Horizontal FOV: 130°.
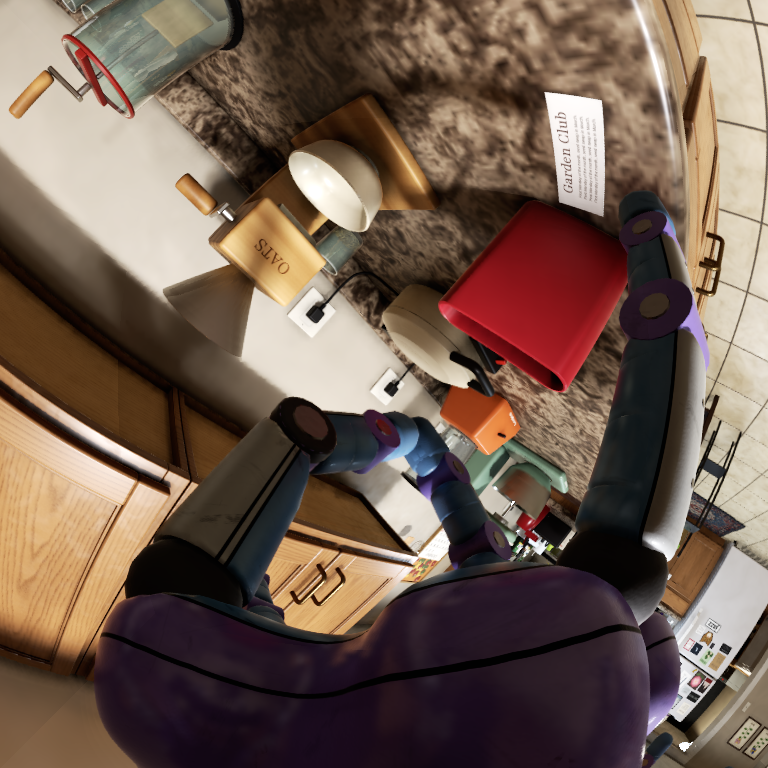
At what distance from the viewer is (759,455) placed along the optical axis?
101.9 centimetres

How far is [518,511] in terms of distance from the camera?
2140 millimetres

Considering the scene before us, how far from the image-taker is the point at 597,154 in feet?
0.521

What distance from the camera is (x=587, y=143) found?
15.7 centimetres

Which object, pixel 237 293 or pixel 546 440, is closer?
pixel 237 293

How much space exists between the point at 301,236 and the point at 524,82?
249 millimetres

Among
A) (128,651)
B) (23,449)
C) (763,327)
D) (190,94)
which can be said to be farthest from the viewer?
(763,327)

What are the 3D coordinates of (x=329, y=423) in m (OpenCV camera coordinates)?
(-0.017, 0.013, 0.107)

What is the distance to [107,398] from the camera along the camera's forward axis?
388mm

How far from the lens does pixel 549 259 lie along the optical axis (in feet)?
0.706

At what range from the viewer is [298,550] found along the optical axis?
534 mm

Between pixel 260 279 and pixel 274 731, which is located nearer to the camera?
pixel 274 731

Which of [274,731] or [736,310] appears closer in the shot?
[274,731]

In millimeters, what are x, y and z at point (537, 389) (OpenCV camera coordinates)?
(287, 10, 589)

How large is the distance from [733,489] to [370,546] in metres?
2.625

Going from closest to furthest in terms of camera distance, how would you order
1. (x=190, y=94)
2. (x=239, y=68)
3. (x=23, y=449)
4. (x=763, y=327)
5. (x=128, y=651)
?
(x=128, y=651), (x=23, y=449), (x=239, y=68), (x=190, y=94), (x=763, y=327)

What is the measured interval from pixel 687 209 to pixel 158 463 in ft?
1.914

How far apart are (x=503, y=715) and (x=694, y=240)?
0.493m

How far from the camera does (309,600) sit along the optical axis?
0.621m

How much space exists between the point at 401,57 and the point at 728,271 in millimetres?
1311

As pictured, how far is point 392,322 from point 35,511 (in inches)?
24.72

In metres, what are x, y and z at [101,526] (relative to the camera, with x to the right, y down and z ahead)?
(-0.381, 0.192, 0.316)

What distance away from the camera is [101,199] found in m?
0.382
